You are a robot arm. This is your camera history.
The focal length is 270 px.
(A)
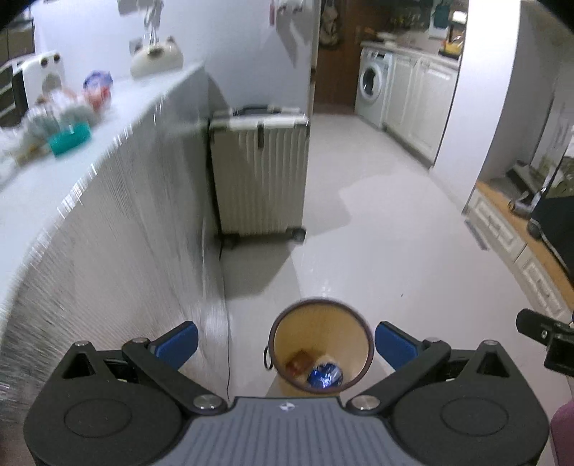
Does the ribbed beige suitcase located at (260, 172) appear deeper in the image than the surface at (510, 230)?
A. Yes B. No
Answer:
B
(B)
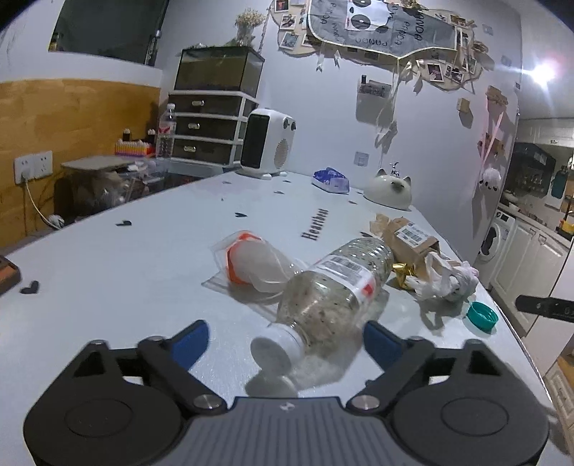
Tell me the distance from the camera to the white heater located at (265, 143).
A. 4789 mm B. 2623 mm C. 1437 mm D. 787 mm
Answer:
D
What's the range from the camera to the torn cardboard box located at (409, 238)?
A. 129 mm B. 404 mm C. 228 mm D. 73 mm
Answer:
B
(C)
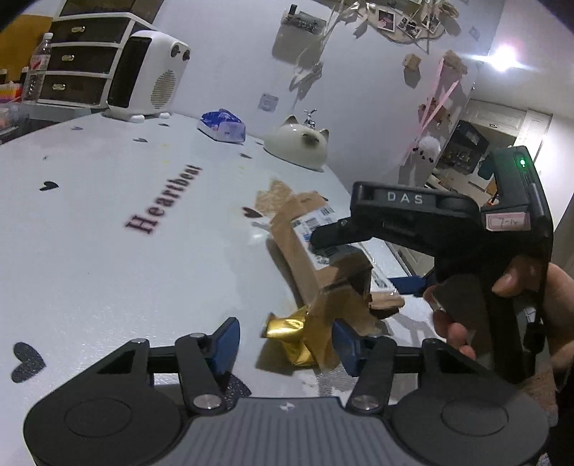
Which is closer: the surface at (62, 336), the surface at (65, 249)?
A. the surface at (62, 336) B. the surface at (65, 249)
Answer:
A
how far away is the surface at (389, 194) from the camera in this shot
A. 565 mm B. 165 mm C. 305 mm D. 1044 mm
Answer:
B
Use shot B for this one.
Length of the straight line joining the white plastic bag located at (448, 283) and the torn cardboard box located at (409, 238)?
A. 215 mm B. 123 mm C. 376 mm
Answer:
B
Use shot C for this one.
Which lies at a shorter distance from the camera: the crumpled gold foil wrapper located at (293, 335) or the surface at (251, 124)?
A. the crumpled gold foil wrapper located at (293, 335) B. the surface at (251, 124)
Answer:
A
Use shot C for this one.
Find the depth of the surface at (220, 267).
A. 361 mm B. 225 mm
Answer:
B
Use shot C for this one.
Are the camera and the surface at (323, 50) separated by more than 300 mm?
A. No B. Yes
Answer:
B
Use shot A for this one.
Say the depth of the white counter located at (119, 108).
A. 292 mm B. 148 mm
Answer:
A
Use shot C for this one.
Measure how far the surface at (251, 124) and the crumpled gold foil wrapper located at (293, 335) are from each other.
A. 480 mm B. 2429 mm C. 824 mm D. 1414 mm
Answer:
C
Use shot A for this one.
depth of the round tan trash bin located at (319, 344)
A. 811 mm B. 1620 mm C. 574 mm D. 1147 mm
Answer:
A
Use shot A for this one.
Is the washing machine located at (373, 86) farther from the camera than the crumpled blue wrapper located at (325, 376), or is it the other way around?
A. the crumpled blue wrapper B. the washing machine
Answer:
B
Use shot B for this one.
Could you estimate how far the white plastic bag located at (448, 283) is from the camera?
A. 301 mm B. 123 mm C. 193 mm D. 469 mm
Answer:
A
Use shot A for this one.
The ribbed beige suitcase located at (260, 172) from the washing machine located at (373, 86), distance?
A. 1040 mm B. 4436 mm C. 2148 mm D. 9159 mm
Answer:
C
